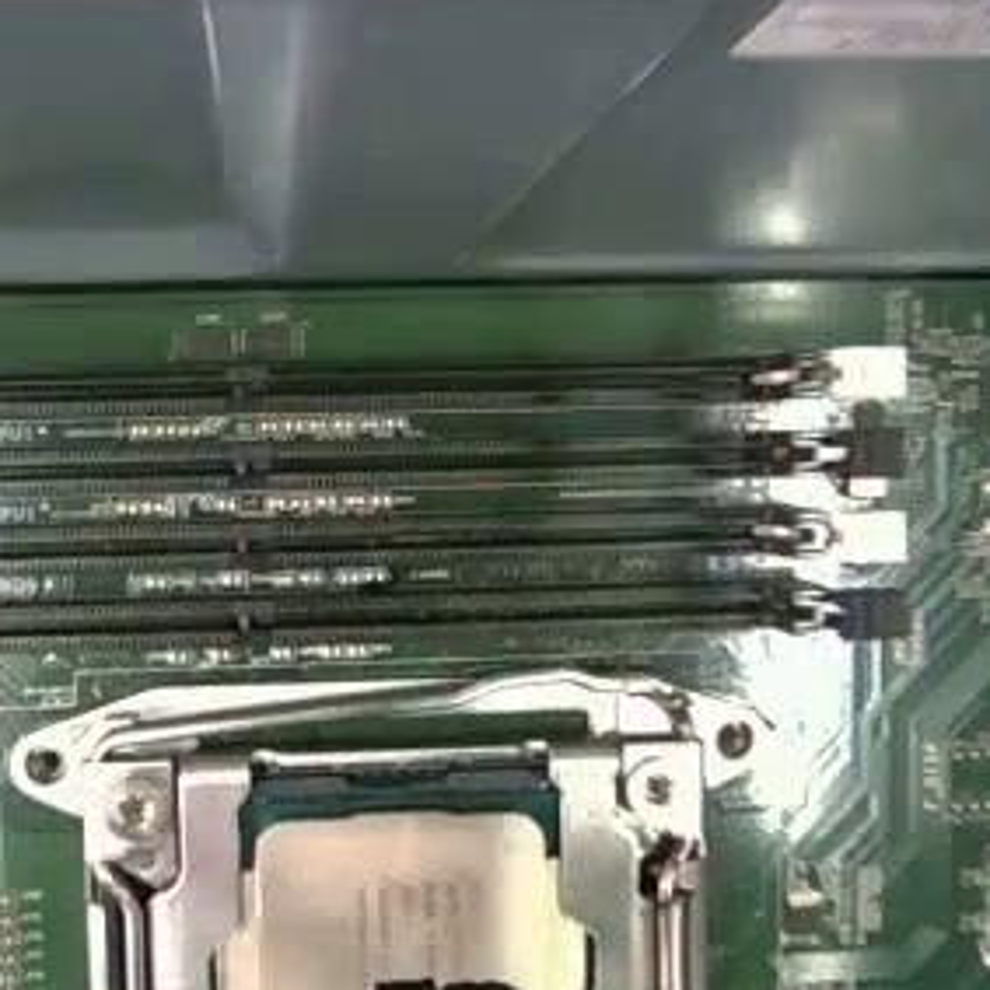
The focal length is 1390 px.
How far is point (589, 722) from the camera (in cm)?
18.9
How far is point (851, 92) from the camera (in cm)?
9.6
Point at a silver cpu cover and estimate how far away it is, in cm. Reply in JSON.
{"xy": [243, 932], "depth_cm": 18.3}
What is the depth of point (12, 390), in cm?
18.2
